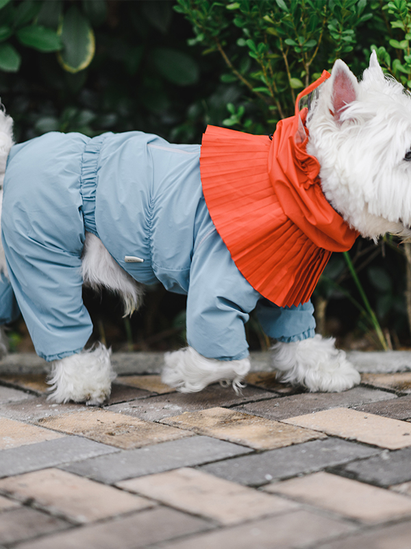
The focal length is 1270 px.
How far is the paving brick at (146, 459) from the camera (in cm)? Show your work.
Edges: (64, 468), (249, 449)
Real size ~ 18.5 cm
Size in the image = sqrt((249 - 64)**2 + (468 - 449)**2) = 186 px
Distance = focal length * real size / size in the image = 1270 * 18.5 / 186 = 126.3 cm
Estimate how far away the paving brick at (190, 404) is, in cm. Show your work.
Edges: (106, 408), (277, 395)
Real size ~ 19.7 cm
Size in the image = sqrt((277 - 106)**2 + (408 - 395)**2) = 171 px
Distance = focal length * real size / size in the image = 1270 * 19.7 / 171 = 146.3 cm
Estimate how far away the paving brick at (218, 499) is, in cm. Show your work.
Edges: (117, 483), (298, 505)
Real size ~ 16.9 cm
Size in the image = sqrt((298 - 117)**2 + (505 - 483)**2) = 182 px
Distance = focal length * real size / size in the image = 1270 * 16.9 / 182 = 117.9 cm
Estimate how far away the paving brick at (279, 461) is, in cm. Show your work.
Edges: (201, 469), (379, 451)
Real size ~ 17.7 cm
Size in the image = sqrt((379 - 201)**2 + (469 - 451)**2) = 179 px
Distance = focal length * real size / size in the image = 1270 * 17.7 / 179 = 125.6 cm
